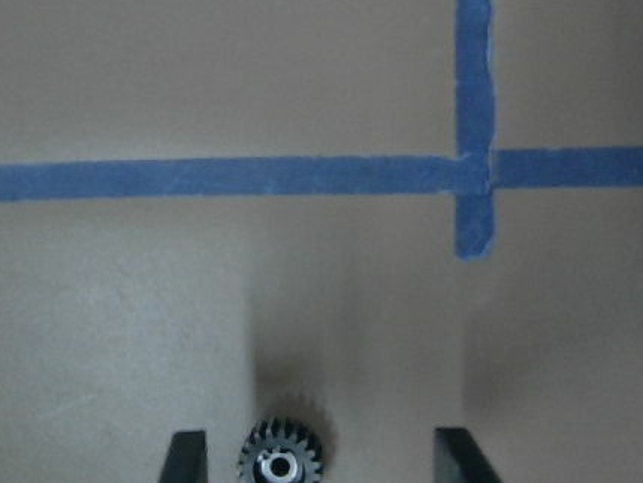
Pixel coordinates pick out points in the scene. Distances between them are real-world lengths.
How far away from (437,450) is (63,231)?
0.365 feet

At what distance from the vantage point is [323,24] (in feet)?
0.590

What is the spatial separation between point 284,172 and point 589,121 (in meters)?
0.078

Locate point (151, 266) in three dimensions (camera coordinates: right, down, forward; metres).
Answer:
(-0.046, 0.007, 0.185)

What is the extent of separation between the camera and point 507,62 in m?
0.179

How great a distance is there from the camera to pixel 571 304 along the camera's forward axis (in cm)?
18.2

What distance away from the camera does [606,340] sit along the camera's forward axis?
0.183 meters

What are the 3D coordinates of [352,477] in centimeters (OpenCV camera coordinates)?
(0.8, 6.2, 18.7)

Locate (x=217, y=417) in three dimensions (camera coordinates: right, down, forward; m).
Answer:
(-0.028, 0.047, 0.187)

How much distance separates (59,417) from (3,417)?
0.053 ft

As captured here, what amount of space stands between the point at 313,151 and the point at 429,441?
0.267 ft

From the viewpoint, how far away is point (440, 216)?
182mm

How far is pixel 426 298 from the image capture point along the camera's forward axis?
0.602ft

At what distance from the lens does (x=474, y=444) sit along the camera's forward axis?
14.9 centimetres

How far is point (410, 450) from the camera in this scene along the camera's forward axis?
0.611 feet

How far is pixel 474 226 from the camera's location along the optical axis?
7.16 inches

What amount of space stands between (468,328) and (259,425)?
0.060 meters

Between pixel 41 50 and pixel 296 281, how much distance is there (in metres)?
0.094
